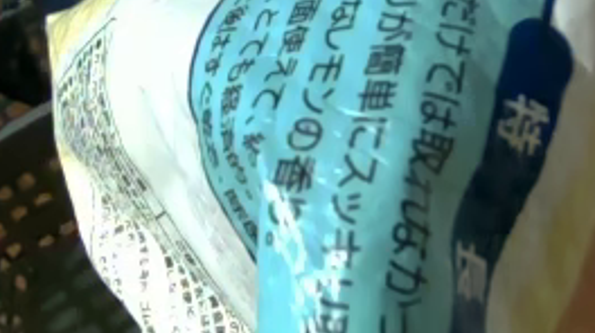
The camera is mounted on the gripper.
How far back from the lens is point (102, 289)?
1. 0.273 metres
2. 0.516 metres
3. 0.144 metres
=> 2. 0.516 metres
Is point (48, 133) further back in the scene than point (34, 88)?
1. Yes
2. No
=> 2. No
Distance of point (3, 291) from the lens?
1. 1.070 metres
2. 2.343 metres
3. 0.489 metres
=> 3. 0.489 metres
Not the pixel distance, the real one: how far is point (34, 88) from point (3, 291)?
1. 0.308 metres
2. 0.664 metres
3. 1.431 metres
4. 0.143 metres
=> 4. 0.143 metres
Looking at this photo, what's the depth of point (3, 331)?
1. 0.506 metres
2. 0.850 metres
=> 1. 0.506 metres
